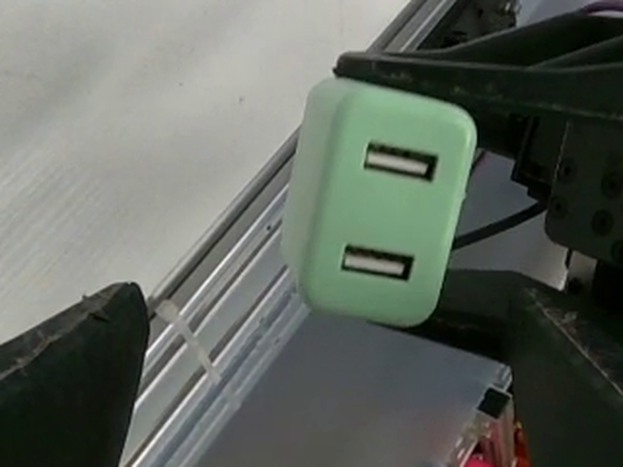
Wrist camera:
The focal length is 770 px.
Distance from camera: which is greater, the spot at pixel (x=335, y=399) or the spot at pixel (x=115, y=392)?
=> spot at pixel (x=335, y=399)
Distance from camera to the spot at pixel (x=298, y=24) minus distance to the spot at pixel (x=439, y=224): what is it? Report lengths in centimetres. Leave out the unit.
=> 21.6
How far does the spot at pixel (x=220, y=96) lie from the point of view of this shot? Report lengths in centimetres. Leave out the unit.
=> 32.4
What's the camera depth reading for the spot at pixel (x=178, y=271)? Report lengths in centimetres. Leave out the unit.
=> 34.2
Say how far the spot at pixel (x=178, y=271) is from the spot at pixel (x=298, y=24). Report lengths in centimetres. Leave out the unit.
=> 12.5
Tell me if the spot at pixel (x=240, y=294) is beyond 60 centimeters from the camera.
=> No.
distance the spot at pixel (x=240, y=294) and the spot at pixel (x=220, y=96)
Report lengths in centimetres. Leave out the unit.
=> 10.9
